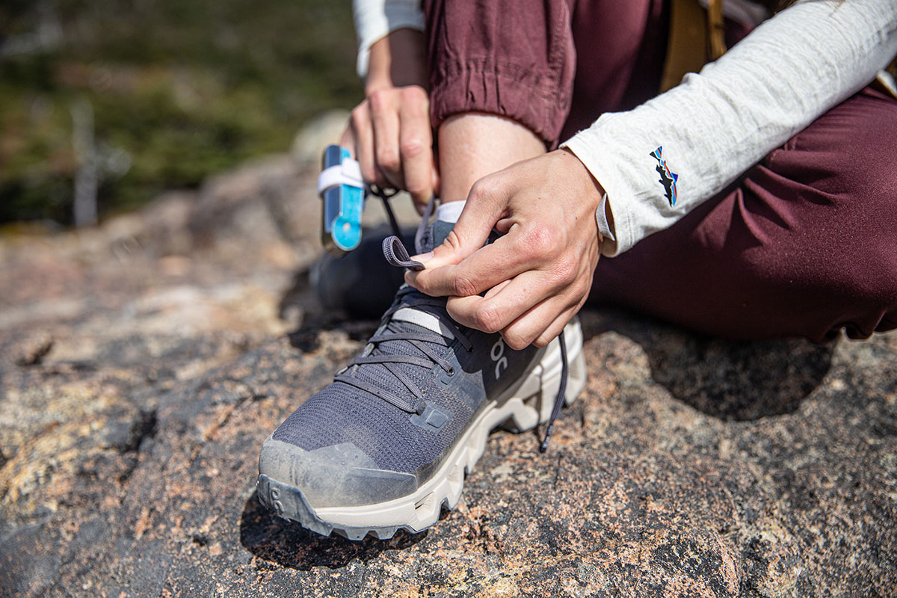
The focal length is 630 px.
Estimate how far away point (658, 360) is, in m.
0.534
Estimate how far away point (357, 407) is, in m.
0.369
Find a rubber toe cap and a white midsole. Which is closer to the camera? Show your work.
Rubber toe cap: pixel (332, 475), depth ≈ 33.9 cm
White midsole: pixel (476, 442), depth ≈ 42.6 cm
Compare the depths: 33.9 < 42.6
Answer: rubber toe cap
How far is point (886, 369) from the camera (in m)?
0.506
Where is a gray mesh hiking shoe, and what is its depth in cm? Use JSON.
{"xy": [411, 419], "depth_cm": 37.3}
